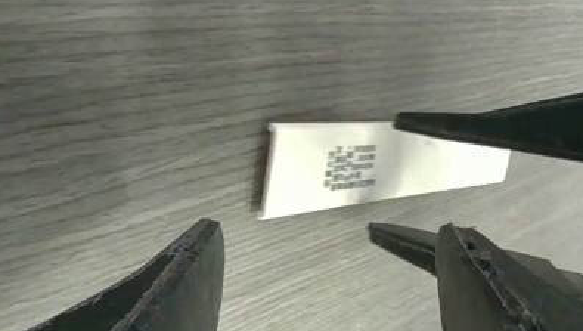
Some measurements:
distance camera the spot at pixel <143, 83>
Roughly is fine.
6 inches.
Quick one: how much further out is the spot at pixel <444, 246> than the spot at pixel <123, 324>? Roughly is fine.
2 inches.
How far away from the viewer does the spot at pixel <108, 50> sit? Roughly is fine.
6 inches.
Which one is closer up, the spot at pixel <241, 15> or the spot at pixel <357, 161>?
The spot at pixel <241, 15>.
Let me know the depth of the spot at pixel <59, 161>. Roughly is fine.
6 inches.
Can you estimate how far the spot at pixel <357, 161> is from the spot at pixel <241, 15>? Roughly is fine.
3 inches.
